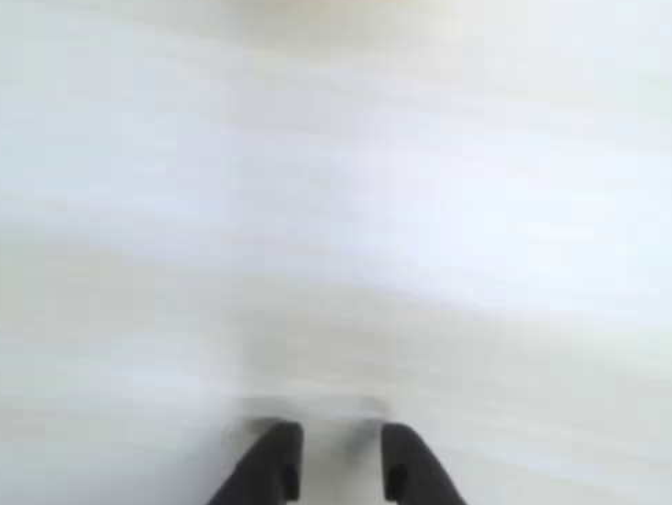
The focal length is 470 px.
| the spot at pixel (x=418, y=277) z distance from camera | 5 in. |
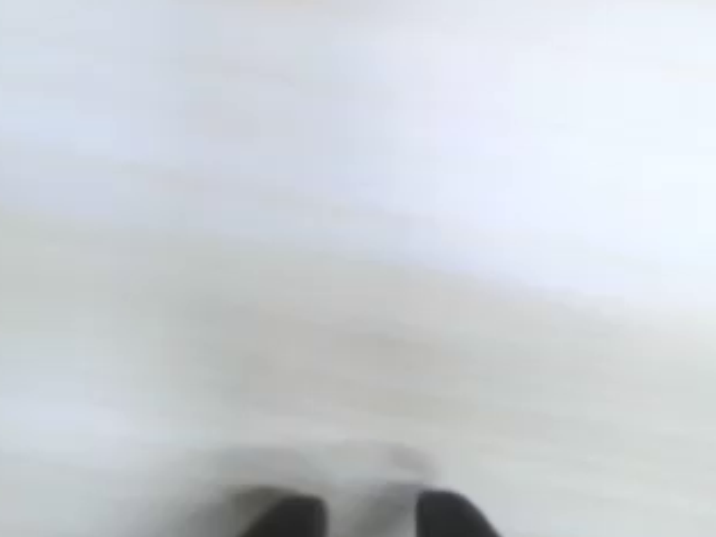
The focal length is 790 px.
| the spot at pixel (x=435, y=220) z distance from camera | 5 in. |
